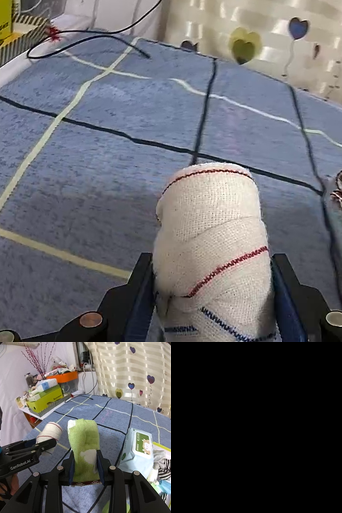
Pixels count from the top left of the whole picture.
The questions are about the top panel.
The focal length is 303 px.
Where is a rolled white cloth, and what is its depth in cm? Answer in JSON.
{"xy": [212, 263], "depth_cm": 9.5}
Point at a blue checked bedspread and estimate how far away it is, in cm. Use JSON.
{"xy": [40, 208], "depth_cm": 23.0}
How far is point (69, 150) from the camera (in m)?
0.284
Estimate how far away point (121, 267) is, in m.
0.220
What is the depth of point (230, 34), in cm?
56.1
